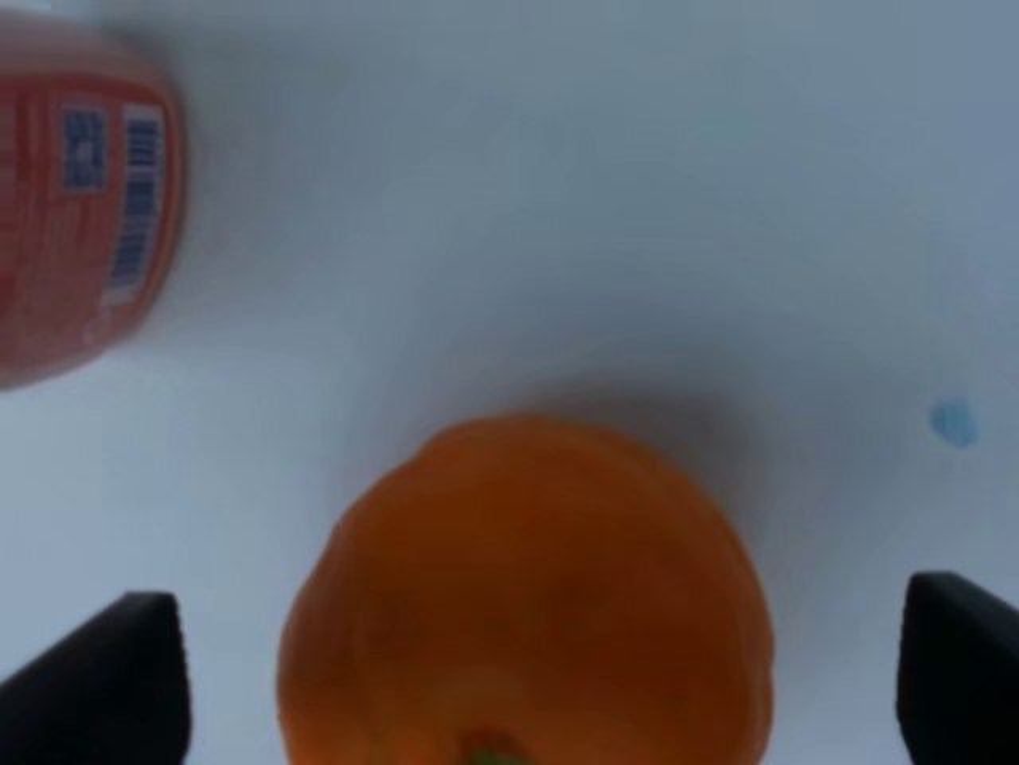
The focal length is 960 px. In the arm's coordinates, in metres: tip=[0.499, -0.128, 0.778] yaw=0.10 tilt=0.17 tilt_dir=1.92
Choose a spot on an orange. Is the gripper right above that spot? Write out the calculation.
Orange: pixel (526, 590)
Where the gripper would land: (544, 635)
Error right in the image: about -0.002 m
Error up in the image: about 0.004 m
Image right, in the arm's axes = (cos(yaw), sin(yaw)) = (cos(0.10), sin(0.10)) = (0.995, 0.100)
Image up, in the arm's axes = (-sin(yaw), cos(yaw)) = (-0.100, 0.995)
Move = error right * image right + error up * image up = -0.002 * (0.995, 0.100) + 0.004 * (-0.100, 0.995) = (-0.002, 0.004) m
New position = tip + move = (0.499, -0.128) + (-0.002, 0.004) = (0.497, -0.124) m
Distance to move = sqrt((-0.002)^2 + 0.004^2) = 0.004 m
Lined up (within 0.02 m)? 0.004 < 0.02, so yes
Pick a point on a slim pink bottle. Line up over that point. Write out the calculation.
Slim pink bottle: pixel (80, 192)
Where the gripper would land: (544, 635)
Error right in the image: about -0.062 m
Error up in the image: about 0.053 m
Image right, in the arm's axes = (cos(yaw), sin(yaw)) = (cos(0.10), sin(0.10)) = (0.995, 0.100)
Image up, in the arm's axes = (-sin(yaw), cos(yaw)) = (-0.100, 0.995)
Move = error right * image right + error up * image up = -0.062 * (0.995, 0.100) + 0.053 * (-0.100, 0.995) = (-0.067, 0.047) m
New position = tip + move = (0.499, -0.128) + (-0.067, 0.047) = (0.432, -0.081) m
Distance to move = sqrt((-0.067)^2 + 0.047^2) = 0.082 m
Lined up to begin with (within 0.02 m)? 0.082 >= 0.02, so no
